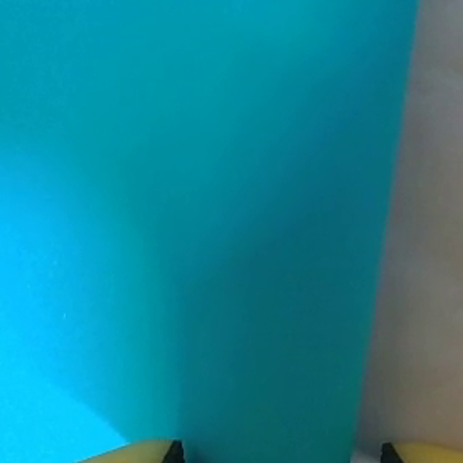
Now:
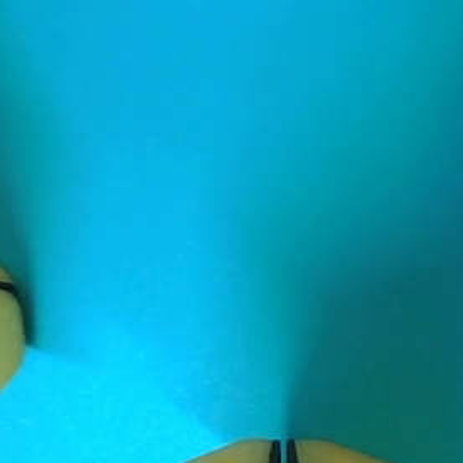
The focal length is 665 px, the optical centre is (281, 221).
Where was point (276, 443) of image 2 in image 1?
on the gripper
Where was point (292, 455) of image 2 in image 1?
on the gripper
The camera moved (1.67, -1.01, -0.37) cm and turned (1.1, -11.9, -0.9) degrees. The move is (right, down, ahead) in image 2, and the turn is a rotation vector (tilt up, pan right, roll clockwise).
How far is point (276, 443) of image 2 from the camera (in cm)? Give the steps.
Same point in image 1: it moves with the camera, so can't triangulate
Estimated depth ≈ 9.1 cm
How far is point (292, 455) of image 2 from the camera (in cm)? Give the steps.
Same point in image 1: it moves with the camera, so can't triangulate
Estimated depth ≈ 8.7 cm
